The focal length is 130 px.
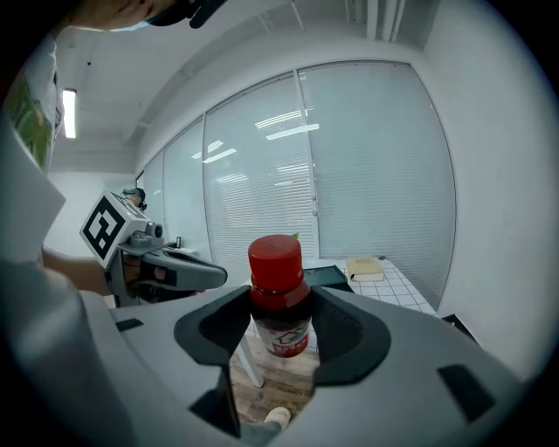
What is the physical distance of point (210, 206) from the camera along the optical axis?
1.25 metres

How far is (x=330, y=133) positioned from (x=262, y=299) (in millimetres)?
1039

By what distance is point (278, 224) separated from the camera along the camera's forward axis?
1006 mm

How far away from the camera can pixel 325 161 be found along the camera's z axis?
83.0 cm

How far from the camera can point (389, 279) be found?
0.48 metres

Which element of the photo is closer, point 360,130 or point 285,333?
point 285,333

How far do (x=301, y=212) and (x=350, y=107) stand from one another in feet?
2.83

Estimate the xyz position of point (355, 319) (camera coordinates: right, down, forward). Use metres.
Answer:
(0.037, 0.049, 0.052)

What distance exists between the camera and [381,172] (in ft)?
2.31

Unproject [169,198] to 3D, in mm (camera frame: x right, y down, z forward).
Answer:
(-1634, -344, 1576)

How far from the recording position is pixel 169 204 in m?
1.59

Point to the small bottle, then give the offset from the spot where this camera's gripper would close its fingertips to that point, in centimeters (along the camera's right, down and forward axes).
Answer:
(280,287), offset (0.7, -0.8, -2.1)

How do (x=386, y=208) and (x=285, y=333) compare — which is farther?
(x=386, y=208)

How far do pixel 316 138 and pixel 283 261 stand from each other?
1003 mm

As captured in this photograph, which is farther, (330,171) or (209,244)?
(209,244)

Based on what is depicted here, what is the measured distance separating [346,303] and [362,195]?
0.88 metres

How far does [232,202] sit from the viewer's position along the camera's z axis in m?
1.14

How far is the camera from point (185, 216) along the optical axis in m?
1.43
